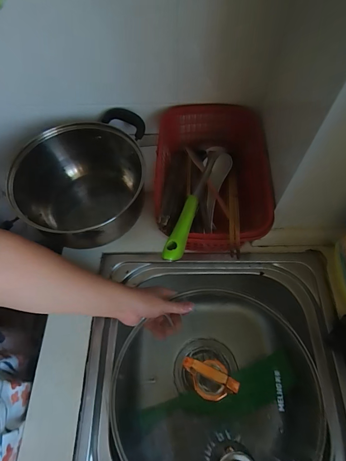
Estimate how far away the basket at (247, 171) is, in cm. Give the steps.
Opposite edges: (213, 104), (213, 252)
Real size ≈ 27.4 cm
Size in pixels = 252 - 104 = 148 px
Focal length ≈ 290 px
Distance from the camera = focal length · real size / size in pixels = 290 · 27.4 / 148 = 53.7 cm
